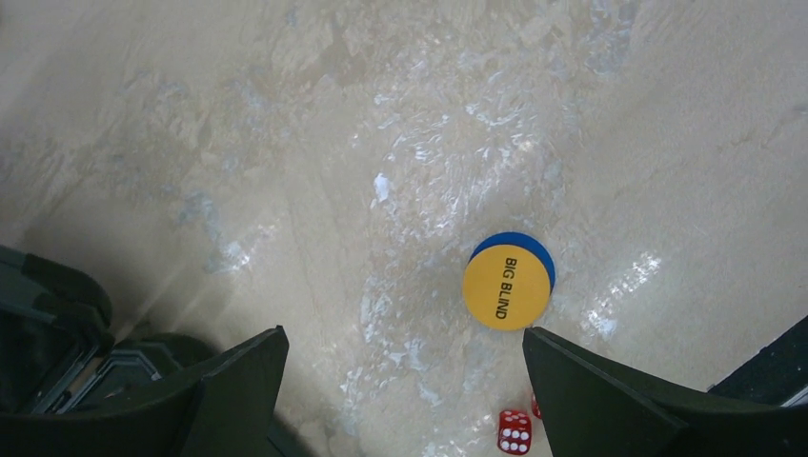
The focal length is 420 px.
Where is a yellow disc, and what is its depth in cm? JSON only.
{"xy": [506, 280], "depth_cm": 22.9}
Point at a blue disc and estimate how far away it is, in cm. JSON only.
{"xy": [515, 238], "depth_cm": 23.2}
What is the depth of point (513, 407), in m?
0.240
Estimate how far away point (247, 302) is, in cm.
26.3
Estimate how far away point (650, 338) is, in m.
0.227
